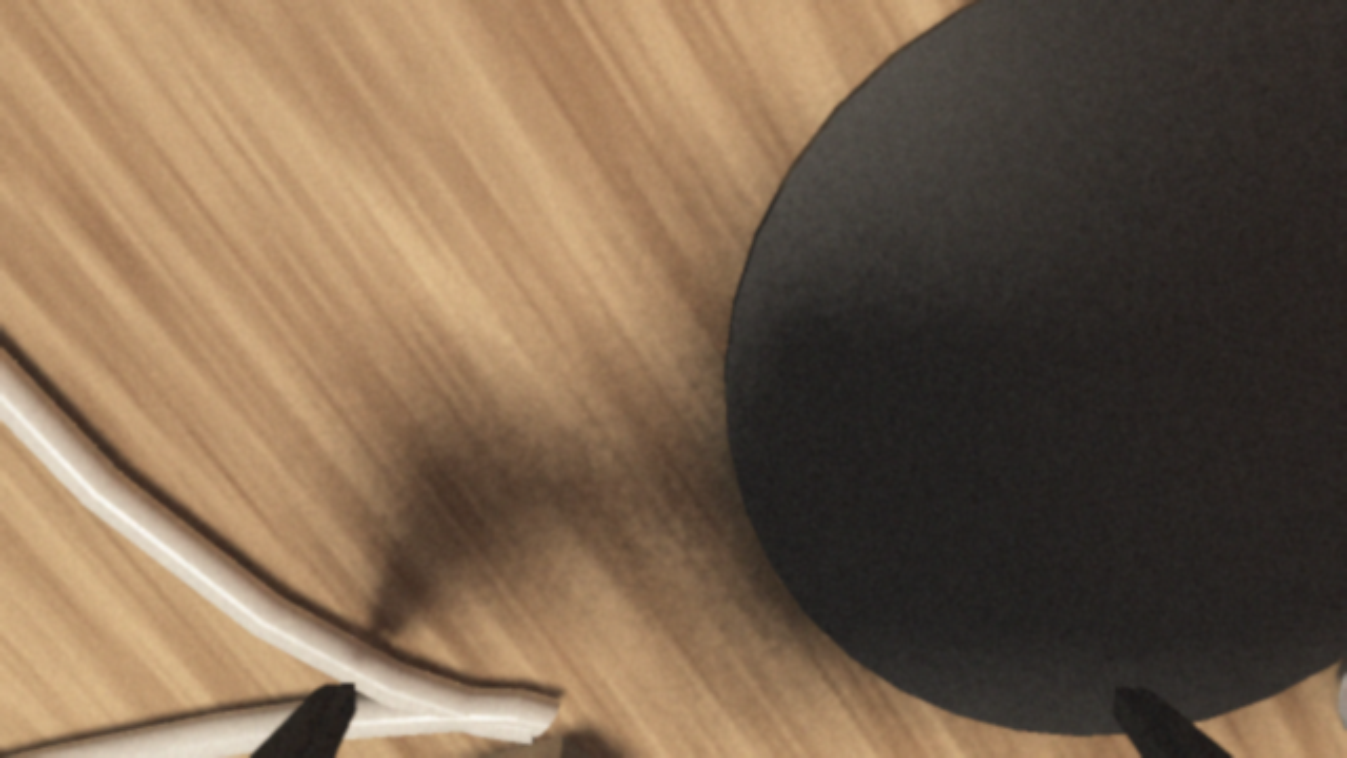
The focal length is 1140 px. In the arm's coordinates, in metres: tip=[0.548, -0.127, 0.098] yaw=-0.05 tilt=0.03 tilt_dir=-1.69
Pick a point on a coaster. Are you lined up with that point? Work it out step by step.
Coaster: at (1063, 361)
Where the gripper would land: (730, 638)
Offset right in the image ≈ 0.040 m
Offset up in the image ≈ 0.041 m
Image right, in the arm's axes = (cos(yaw), sin(yaw)) = (cos(-0.05), sin(-0.05)) = (0.999, -0.050)
Image up, in the arm's axes = (-sin(yaw), cos(yaw)) = (0.050, 0.999)
Move = offset right × image right + offset up × image up = 0.040 × (0.999, -0.050) + 0.041 × (0.050, 0.999) = (0.042, 0.039) m
New position = tip + move = (0.548, -0.127) + (0.042, 0.039) = (0.590, -0.088) m
Distance to move = √(0.042² + 0.039²) = 0.057 m
Lined up (within 0.02 m)? 0.057 ≥ 0.02, so no
